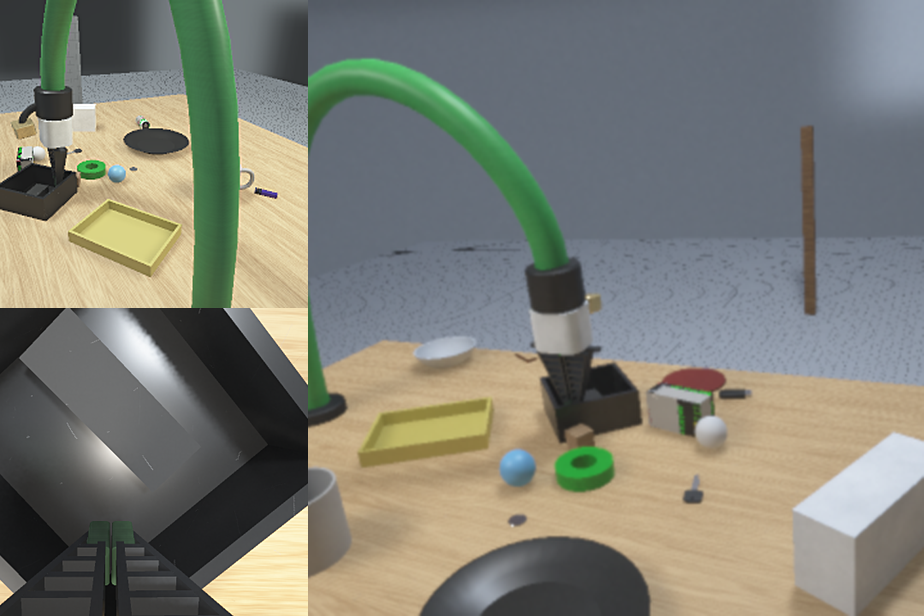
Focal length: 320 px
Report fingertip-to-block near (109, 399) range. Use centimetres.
Around 5.7 cm to the block near (109, 399).
